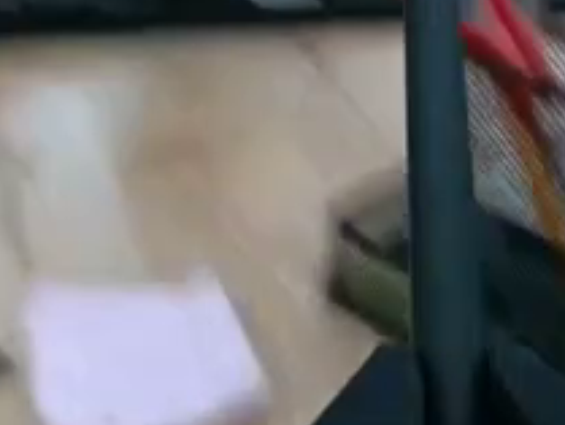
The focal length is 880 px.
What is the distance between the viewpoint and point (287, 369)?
320 mm

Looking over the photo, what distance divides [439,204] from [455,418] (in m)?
0.034

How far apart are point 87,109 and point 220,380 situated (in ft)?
0.718

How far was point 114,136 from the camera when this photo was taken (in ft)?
1.499

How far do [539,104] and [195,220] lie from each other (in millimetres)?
163

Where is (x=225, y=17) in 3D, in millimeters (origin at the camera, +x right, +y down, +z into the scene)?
(-36, -127, 582)

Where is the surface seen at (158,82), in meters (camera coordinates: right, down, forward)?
(-0.070, -0.074, 0.514)

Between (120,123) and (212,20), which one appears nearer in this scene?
(120,123)

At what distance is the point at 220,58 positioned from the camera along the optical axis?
21.70 inches

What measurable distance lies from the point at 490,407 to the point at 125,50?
48.5cm

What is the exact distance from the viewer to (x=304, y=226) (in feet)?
1.312

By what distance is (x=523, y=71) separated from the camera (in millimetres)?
313

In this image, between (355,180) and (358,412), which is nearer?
(358,412)

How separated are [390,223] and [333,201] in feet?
0.207

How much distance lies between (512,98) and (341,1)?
1.000 feet

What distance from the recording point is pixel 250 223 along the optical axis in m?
0.399

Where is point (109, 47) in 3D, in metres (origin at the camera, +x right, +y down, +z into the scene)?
(-0.104, -0.101, 0.548)

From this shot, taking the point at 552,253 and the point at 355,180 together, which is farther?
the point at 355,180

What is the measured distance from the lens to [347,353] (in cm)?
32.9

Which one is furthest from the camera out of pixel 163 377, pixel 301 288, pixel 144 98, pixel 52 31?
pixel 52 31

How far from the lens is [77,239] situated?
1.244 feet

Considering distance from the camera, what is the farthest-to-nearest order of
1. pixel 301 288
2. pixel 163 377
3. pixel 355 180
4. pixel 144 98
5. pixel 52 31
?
pixel 52 31
pixel 144 98
pixel 355 180
pixel 301 288
pixel 163 377

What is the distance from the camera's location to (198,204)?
40.9 cm
